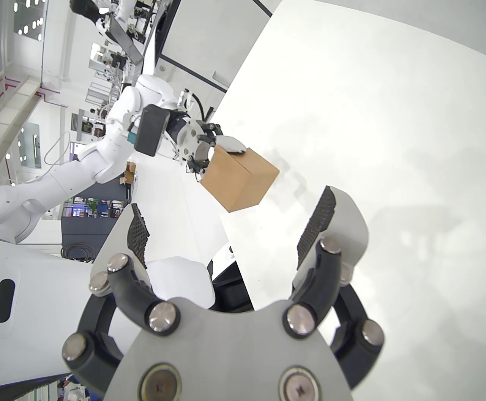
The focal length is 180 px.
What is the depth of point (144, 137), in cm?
25.7
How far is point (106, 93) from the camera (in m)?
4.79
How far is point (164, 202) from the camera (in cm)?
287.6
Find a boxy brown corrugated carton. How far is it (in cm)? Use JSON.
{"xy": [238, 181], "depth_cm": 27.5}
